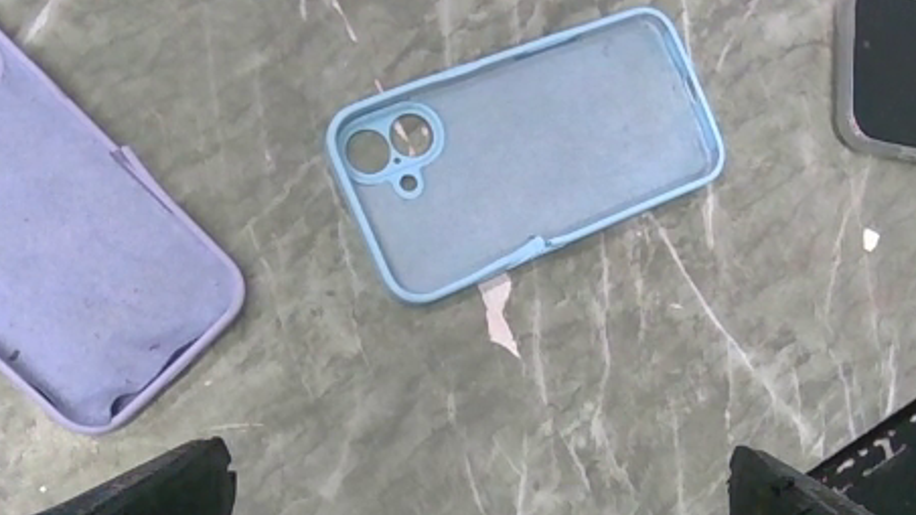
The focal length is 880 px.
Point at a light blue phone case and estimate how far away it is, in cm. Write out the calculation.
Pixel: (521, 151)
Edge pixels: (486, 57), (565, 244)
Apparent size = sqrt((565 - 486)**2 + (244 - 57)**2) = 203 px
Physical size ~ 7.7 cm
Distance = focal length * physical size / apparent size = 880 * 7.7 / 203 = 33.4 cm
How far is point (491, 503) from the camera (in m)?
0.328
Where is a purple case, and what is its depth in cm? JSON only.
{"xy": [15, 213], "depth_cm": 28.2}
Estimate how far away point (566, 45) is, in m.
0.347
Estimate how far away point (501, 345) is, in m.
0.333
